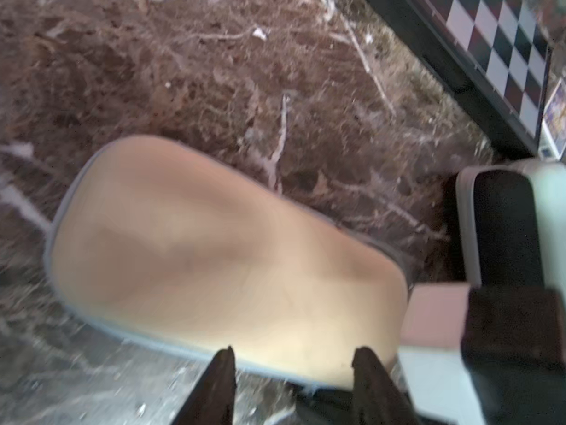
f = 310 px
Can you tell how far the spot at pixel [259, 396] is from the camera (inches)? Roughly is fine. Just the number. -> 7
Range to the spot at pixel [194, 324] (inches)? Roughly is fine. Just the number. -> 5
Can you tell how far the spot at pixel [542, 217] is from the camera (inches)? Roughly is fine. Just the number. -> 11
What's the camera's distance to the spot at pixel [420, 73] (inches)? Roughly is fine. Just the number. -> 11
Along the viewing direction, how far away is the spot at pixel [45, 241] (inches)? Roughly is fine. Just the number. -> 6
Estimate how far the spot at pixel [376, 420] lies from the spot at pixel [518, 388] in the physical scene. I need it in inches. Roughly is fine. Just the number. -> 2
what's the real distance the spot at pixel [259, 396] to the spot at pixel [194, 324]
I need it in inches. Roughly is fine. Just the number. -> 3
